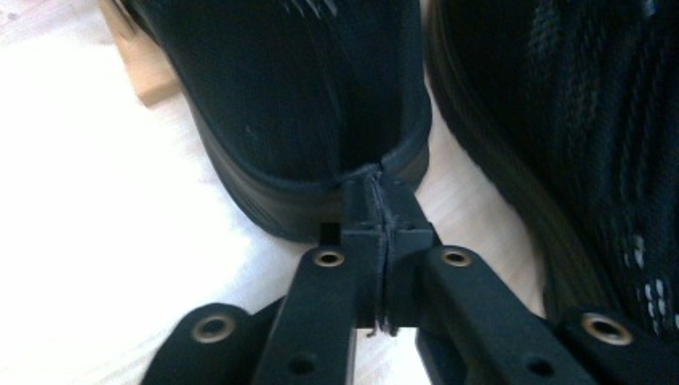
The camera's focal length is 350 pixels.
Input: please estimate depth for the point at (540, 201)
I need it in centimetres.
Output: 12.9 centimeters
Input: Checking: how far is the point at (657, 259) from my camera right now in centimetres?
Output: 8.9 centimeters
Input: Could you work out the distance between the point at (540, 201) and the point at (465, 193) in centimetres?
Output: 3.3 centimeters
